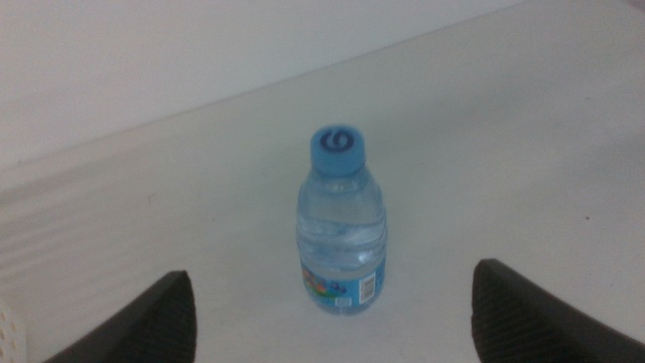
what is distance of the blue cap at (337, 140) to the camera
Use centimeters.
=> Roughly 28.2 cm from the viewpoint.
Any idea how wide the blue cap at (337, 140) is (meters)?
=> Just about 0.033 m.
